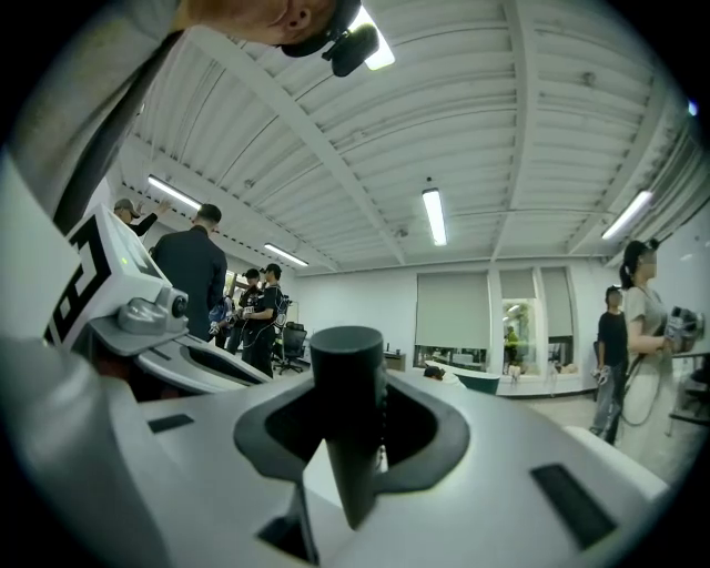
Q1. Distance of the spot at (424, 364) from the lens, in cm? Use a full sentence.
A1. The scene depth at the spot at (424, 364) is 312 cm.

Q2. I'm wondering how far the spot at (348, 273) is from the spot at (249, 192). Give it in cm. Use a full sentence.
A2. Between the spot at (249, 192) and the spot at (348, 273), the distance is 302 cm.

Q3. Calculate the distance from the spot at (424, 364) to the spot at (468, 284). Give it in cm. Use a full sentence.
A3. The spot at (424, 364) and the spot at (468, 284) sit about 189 cm from each other.

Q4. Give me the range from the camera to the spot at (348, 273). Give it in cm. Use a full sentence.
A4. Along the camera's viewing axis, the spot at (348, 273) is 452 cm out.

